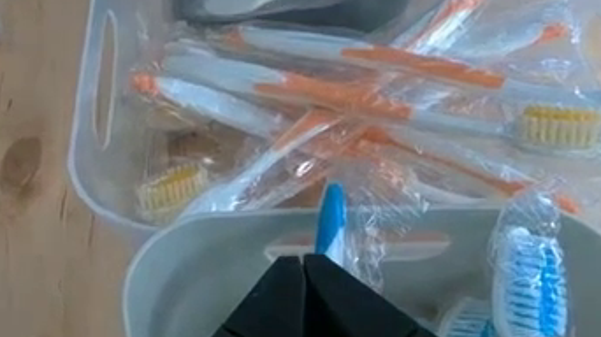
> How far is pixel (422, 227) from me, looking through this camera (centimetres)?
16.5 cm.
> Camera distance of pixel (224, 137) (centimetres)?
23.0 cm.
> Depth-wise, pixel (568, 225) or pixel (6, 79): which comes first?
Pixel (568, 225).
